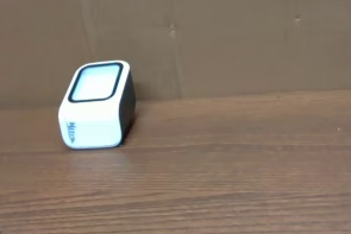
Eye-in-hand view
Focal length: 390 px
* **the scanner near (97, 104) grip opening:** 106 millimeters
